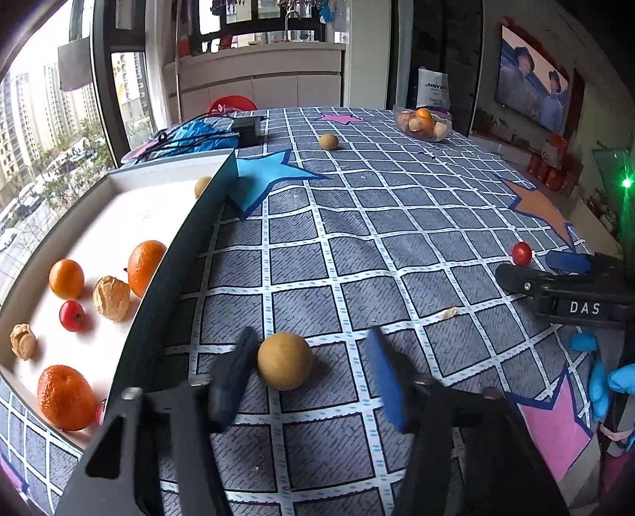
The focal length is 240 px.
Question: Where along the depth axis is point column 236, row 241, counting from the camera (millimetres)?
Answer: 179

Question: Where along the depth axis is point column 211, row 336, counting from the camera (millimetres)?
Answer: 126

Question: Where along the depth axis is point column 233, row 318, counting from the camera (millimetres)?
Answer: 135

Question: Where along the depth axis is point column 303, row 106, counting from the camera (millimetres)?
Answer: 1335

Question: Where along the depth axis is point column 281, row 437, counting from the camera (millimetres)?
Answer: 91

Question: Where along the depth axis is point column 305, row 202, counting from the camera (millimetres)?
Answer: 210

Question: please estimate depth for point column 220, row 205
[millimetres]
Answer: 211

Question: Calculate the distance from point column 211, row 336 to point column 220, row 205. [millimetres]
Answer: 133

